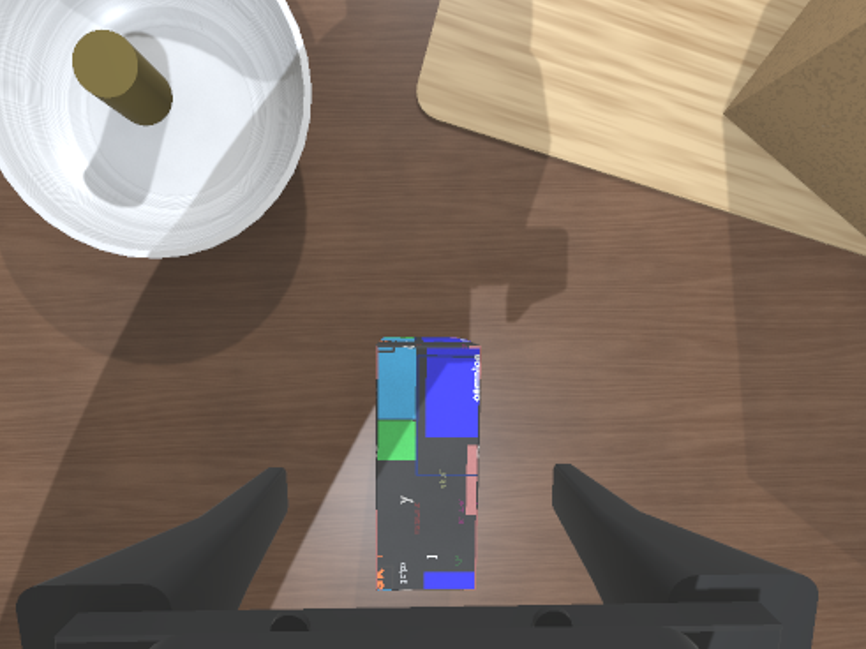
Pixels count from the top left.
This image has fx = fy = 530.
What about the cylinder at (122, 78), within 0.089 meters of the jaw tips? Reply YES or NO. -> NO
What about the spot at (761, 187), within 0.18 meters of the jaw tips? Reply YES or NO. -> NO
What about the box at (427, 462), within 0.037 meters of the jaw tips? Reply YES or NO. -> NO
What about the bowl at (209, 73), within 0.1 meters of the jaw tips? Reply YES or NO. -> NO
